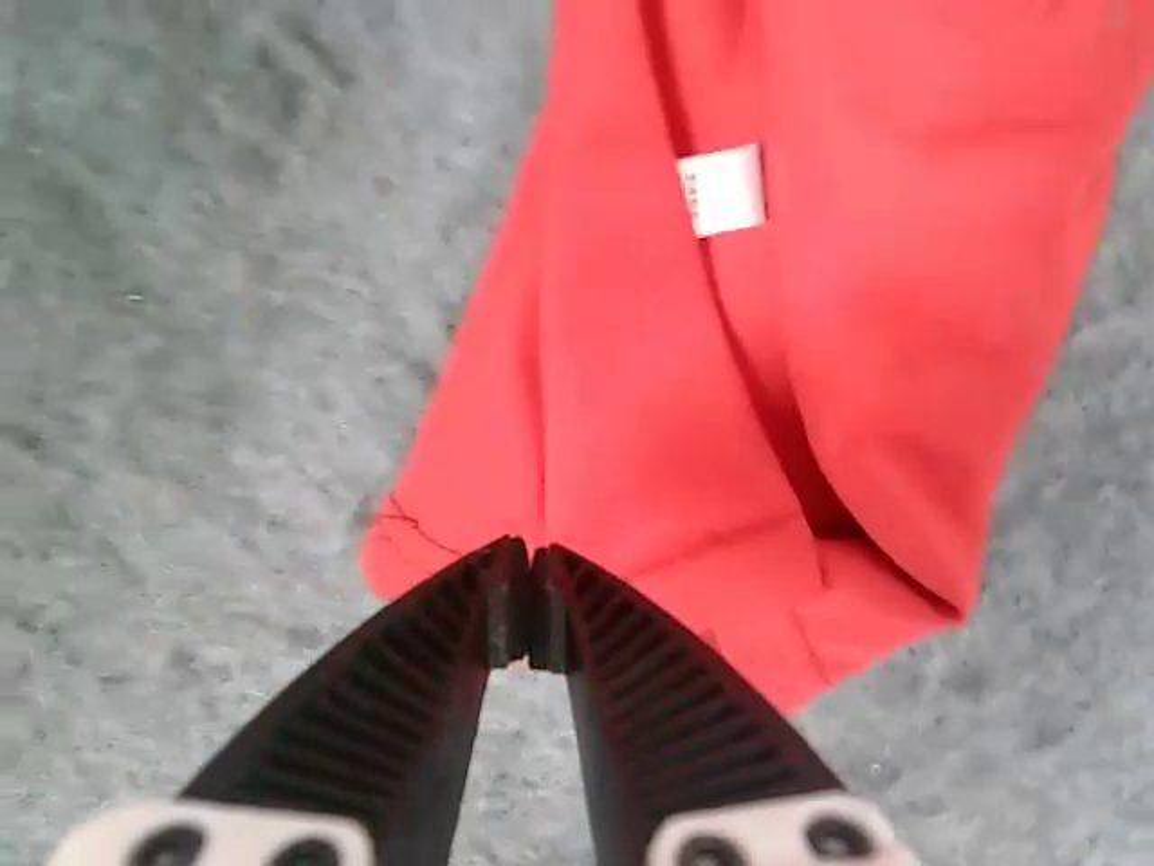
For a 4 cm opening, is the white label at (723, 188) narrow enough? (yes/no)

Yes

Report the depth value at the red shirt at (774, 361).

18.3 cm

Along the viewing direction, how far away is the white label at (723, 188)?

17.0 cm

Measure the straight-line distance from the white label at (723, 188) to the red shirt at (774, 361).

4.0 cm

